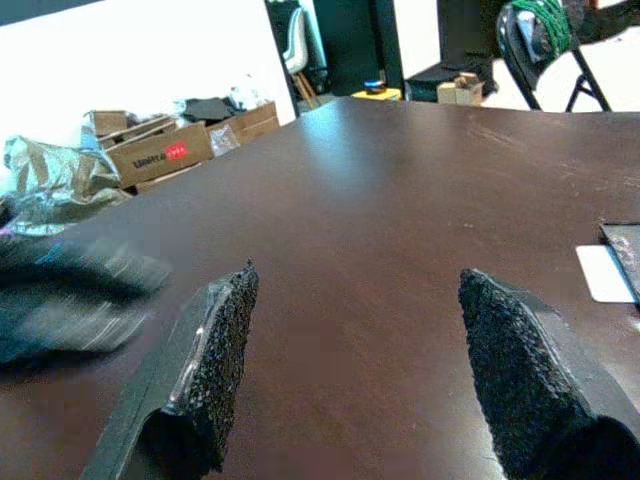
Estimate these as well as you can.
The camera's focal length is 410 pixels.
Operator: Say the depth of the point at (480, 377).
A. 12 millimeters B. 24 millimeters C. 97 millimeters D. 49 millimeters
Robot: C
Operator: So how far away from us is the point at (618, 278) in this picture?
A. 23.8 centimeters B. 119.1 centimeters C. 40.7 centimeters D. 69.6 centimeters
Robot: A
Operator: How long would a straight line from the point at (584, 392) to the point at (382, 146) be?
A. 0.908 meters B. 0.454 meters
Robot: B
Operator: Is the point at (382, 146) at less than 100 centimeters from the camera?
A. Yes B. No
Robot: A
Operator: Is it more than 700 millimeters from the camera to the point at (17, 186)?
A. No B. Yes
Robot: B
